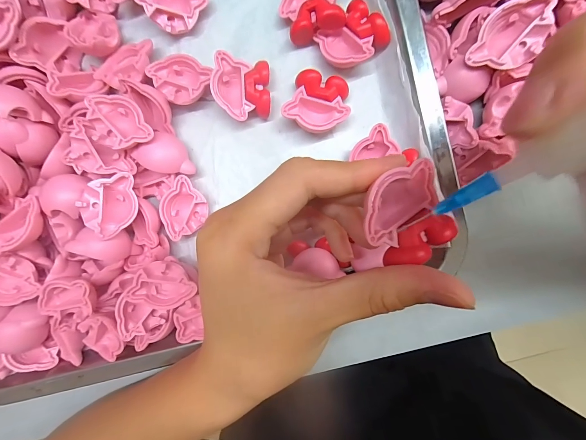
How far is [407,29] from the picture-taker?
15.8cm

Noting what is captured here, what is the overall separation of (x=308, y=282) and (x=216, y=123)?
12.5cm

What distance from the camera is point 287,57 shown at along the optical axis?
7.10 inches

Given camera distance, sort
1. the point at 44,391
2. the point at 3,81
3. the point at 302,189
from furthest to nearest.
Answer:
the point at 44,391 > the point at 3,81 > the point at 302,189

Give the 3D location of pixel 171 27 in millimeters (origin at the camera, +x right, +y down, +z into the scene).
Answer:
(-71, -113, 170)

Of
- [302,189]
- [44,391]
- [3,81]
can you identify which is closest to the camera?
[302,189]

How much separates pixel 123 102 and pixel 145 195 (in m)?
0.055

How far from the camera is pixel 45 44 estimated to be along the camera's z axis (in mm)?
175

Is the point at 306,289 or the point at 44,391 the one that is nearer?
the point at 306,289

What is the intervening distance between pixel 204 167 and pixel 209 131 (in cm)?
2.3

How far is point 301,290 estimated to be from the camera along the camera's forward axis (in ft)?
0.368

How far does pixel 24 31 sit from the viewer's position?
0.161 m

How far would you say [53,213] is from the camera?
161 mm

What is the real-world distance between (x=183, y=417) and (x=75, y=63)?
0.694 feet

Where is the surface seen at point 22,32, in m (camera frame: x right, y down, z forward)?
(-0.150, -0.104, 0.160)

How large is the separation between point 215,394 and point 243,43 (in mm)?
192

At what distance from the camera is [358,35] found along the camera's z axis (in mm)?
161

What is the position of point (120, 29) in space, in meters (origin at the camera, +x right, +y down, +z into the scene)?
(-0.108, -0.119, 0.180)

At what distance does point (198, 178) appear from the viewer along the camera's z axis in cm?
19.0

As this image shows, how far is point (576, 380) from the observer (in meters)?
0.275

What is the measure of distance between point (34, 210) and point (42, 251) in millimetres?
33

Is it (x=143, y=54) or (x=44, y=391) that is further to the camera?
(x=44, y=391)
